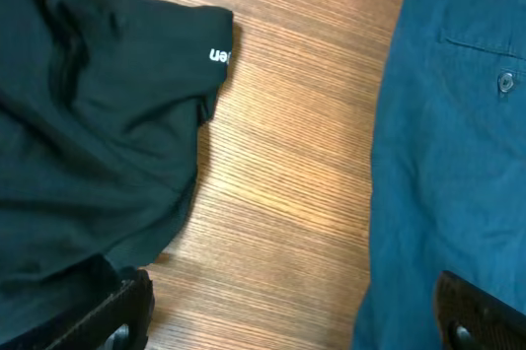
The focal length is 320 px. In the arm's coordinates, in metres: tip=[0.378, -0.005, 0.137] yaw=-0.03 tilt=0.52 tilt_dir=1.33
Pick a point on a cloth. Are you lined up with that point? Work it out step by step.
Cloth: at (490, 147)
Spot straight below the gripper: (270, 227)
Gap right in the image ≈ 0.170 m
Gap up in the image ≈ 0.063 m
Image right, in the arm's axes = (cos(yaw), sin(yaw)) = (cos(-0.03), sin(-0.03)) = (1.000, -0.030)
Image up, in the arm's axes = (-sin(yaw), cos(yaw)) = (0.030, 1.000)
Move = gap right · image right + gap up · image up = 0.170 · (1.000, -0.030) + 0.063 · (0.030, 1.000) = (0.172, 0.058) m
Goal = tip + move = (0.378, -0.005) + (0.172, 0.058) = (0.550, 0.053) m
Distance to move = √(0.172² + 0.058²) = 0.182 m
Lined up (within 0.02 m)? 0.182 ≥ 0.02, so no
